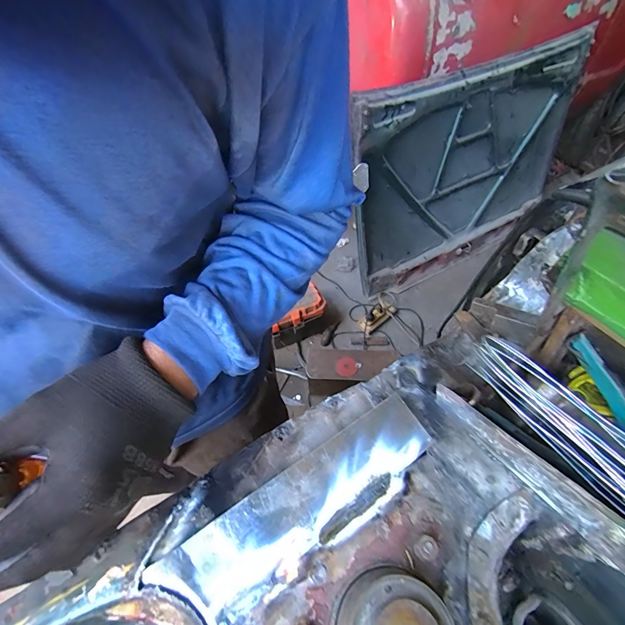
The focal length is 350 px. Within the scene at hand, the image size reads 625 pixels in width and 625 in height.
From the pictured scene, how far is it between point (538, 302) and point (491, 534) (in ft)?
1.085

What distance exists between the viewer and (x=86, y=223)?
0.188 meters

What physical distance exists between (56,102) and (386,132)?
1.324 metres

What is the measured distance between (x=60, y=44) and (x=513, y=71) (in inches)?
68.11

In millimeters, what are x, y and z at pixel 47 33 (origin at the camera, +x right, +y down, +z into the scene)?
(-104, -110, 139)

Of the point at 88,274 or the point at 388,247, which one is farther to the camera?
the point at 388,247

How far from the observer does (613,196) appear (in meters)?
0.252

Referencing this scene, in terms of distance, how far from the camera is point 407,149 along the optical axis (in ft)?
4.549

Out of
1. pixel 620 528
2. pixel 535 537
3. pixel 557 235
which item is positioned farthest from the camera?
pixel 557 235

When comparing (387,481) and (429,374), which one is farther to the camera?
(429,374)

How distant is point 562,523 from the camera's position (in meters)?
0.320

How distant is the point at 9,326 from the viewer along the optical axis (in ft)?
0.769

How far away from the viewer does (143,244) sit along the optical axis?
0.725 ft

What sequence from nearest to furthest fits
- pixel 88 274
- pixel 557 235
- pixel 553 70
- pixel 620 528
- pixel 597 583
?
pixel 88 274 → pixel 620 528 → pixel 597 583 → pixel 557 235 → pixel 553 70

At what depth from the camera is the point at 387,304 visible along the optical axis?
169.2cm

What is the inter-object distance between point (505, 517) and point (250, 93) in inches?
13.99

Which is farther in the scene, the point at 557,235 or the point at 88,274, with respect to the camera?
the point at 557,235

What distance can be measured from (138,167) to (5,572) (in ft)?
0.759

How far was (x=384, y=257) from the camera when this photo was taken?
5.585 ft

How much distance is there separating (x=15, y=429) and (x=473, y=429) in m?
0.336

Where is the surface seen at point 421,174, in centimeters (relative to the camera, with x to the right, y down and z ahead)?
(46.0, -58.1, 148.8)

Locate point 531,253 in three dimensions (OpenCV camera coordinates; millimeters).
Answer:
(302, -81, 486)

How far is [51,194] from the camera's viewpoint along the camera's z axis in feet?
0.561
